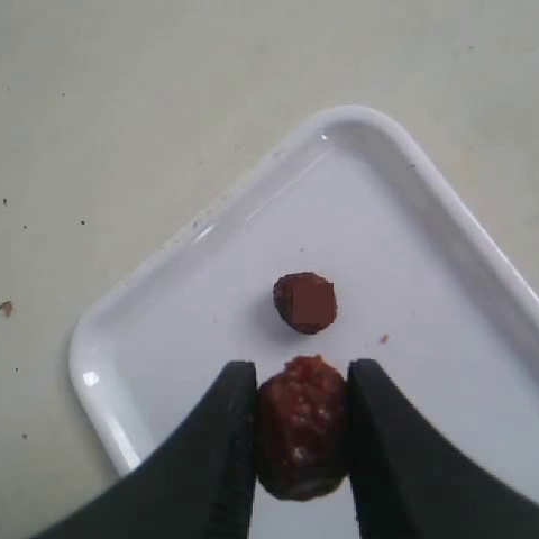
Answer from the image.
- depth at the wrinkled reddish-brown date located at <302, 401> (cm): 10
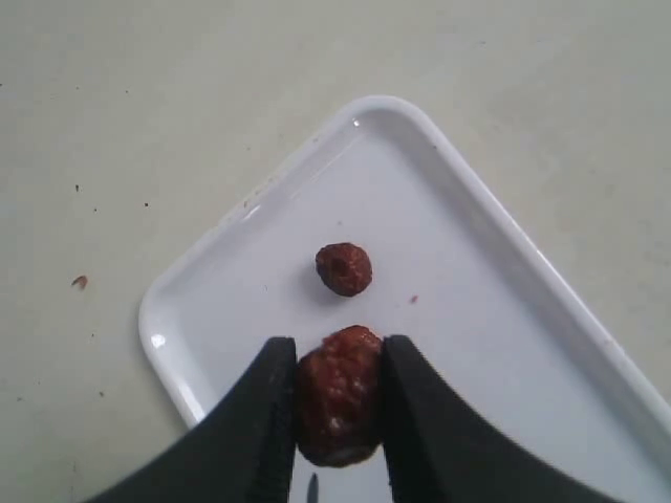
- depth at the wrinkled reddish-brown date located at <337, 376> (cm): 10
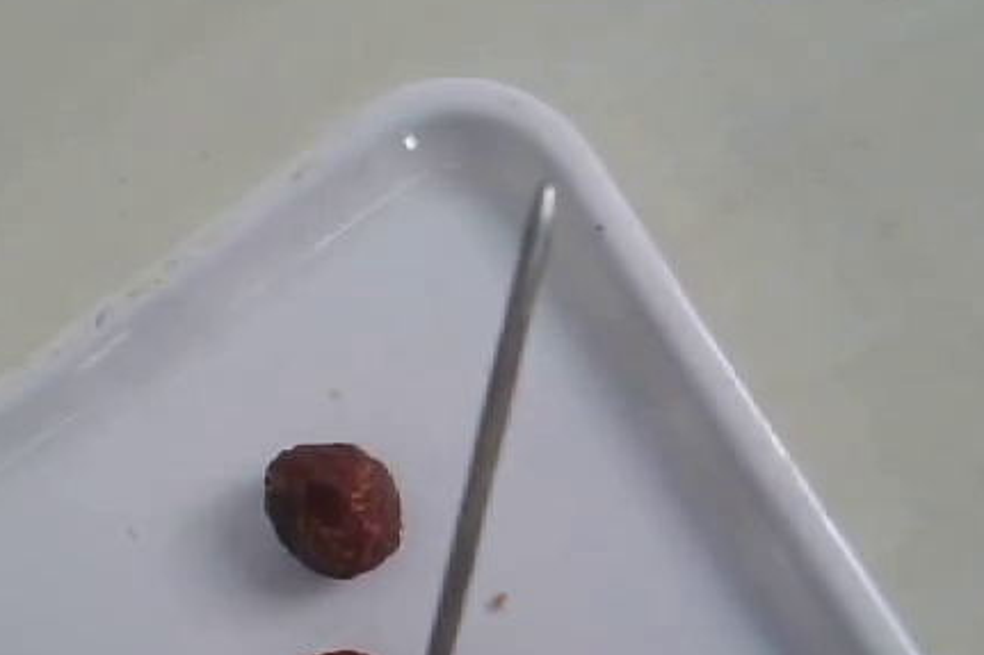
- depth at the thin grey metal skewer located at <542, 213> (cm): 20
